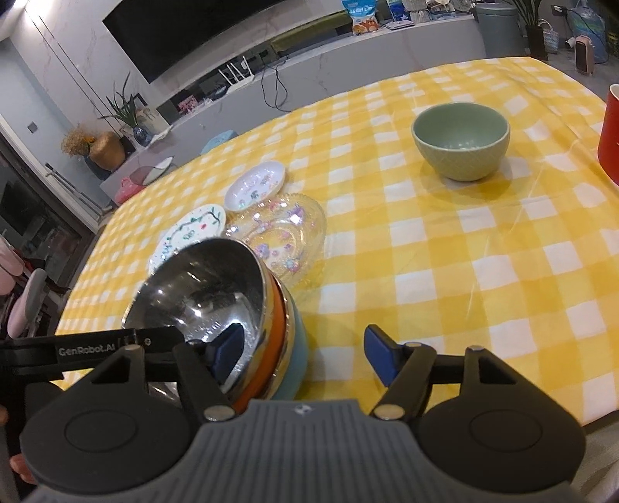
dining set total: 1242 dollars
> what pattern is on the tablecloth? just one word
checkered
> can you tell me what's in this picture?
a gripper is holding a stack of nested bowls over a table, with some plates and another bowl nearby and a tv on the wall behind.
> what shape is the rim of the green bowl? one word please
round
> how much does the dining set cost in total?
the dining set costs 1242 dollars.
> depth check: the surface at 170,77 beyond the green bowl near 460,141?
Yes
